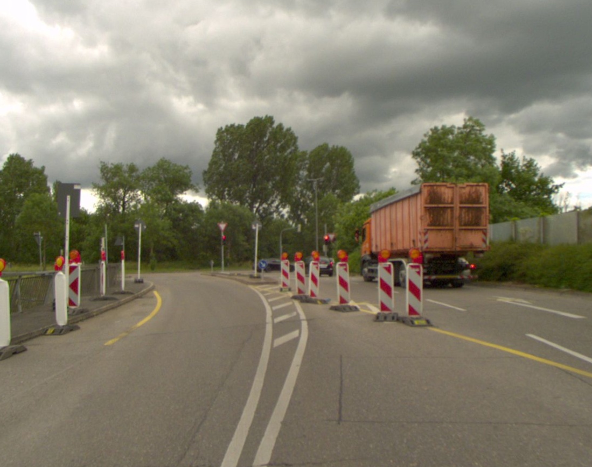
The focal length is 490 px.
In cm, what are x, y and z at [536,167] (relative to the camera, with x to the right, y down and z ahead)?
(2333, -639, 5041)

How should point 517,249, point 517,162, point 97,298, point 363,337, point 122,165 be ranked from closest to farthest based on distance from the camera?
point 363,337, point 97,298, point 517,249, point 517,162, point 122,165

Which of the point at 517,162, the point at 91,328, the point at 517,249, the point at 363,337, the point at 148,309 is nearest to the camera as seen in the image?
the point at 363,337

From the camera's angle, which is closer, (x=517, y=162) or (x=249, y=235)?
(x=517, y=162)

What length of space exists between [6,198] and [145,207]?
3049 centimetres

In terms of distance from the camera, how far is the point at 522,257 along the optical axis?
18975mm

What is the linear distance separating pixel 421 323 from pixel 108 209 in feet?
215

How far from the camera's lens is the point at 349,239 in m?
40.2

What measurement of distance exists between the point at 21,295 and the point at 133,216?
184ft

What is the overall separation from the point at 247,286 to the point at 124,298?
7.08 m

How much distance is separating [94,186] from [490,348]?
6947cm

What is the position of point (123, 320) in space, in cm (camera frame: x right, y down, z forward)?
(-451, 224, 1221)

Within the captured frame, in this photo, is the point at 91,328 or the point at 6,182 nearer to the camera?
the point at 91,328

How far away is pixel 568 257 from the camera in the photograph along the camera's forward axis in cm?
1580

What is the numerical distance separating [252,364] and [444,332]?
4.47 m

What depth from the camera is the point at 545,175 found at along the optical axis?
157 feet

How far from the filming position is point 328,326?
11353 mm

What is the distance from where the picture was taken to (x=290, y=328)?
35.5 ft

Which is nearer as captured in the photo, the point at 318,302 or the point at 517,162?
the point at 318,302

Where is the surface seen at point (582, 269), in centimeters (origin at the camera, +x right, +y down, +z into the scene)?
(820, 110, 1476)

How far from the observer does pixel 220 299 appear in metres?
17.0

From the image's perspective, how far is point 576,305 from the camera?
544 inches

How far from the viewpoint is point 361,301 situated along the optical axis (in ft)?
57.3
